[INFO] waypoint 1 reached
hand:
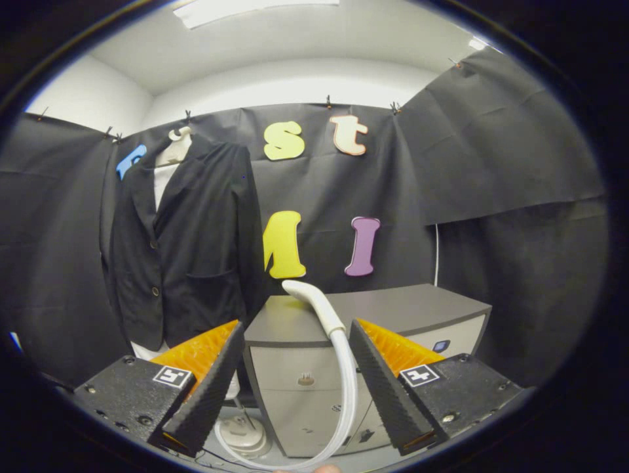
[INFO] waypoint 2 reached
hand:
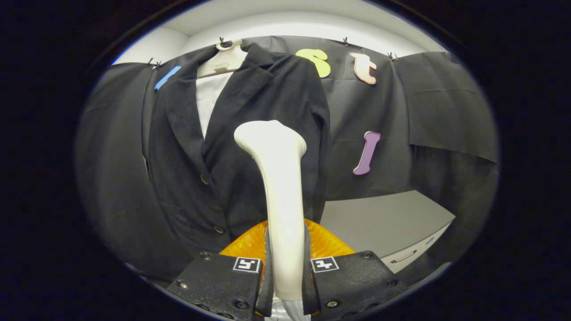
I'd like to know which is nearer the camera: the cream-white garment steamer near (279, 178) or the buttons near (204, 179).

The cream-white garment steamer.

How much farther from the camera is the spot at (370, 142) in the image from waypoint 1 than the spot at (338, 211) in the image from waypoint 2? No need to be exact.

20 inches.

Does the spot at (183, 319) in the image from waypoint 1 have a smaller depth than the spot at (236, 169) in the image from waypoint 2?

No.

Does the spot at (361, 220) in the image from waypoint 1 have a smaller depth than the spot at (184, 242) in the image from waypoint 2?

No.

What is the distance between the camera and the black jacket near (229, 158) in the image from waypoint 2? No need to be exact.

9 inches.

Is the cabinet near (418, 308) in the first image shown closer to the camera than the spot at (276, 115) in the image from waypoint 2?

No.

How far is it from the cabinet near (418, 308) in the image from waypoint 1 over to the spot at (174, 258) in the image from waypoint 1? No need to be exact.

22 inches.

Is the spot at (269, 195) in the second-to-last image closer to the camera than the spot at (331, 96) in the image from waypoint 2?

No.

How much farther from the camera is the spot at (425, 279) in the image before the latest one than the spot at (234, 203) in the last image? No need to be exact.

27 inches.

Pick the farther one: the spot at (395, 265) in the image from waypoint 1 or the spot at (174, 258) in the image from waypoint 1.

The spot at (395, 265) in the image from waypoint 1.

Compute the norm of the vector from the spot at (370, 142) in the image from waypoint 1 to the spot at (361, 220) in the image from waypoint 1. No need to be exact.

18 inches.

